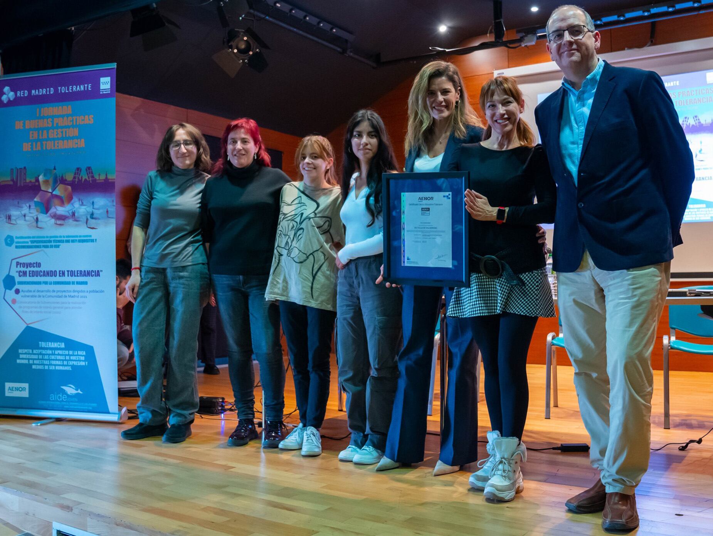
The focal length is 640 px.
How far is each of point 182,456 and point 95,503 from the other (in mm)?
708

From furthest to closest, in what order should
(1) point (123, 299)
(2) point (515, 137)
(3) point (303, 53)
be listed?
(3) point (303, 53) > (1) point (123, 299) > (2) point (515, 137)

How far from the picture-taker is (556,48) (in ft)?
6.59

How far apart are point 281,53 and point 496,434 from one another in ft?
16.4

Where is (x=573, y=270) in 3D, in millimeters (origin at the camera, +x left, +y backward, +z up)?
(-696, -2049, -9)

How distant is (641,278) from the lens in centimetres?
189

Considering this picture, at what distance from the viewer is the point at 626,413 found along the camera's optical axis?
6.17 ft

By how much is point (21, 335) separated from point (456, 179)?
9.53 ft

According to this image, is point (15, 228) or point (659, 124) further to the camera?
point (15, 228)

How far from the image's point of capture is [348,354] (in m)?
2.82

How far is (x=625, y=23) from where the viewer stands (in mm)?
5941

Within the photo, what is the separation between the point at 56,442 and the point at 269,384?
1144 millimetres

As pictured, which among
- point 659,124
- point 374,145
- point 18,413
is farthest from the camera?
point 18,413

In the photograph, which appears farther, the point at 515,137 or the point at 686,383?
the point at 686,383

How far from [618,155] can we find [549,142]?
0.90 feet

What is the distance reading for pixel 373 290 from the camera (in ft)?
8.89

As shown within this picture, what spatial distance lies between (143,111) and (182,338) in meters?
3.39

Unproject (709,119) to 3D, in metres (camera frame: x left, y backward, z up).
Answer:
(-3.20, -5.79, 1.34)

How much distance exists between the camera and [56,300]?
376 cm

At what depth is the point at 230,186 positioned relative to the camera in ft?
10.4

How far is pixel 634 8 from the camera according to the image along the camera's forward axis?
603 centimetres

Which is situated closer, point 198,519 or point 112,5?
point 198,519

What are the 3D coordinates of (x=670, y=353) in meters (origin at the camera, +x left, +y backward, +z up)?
(-2.85, -5.80, -0.77)
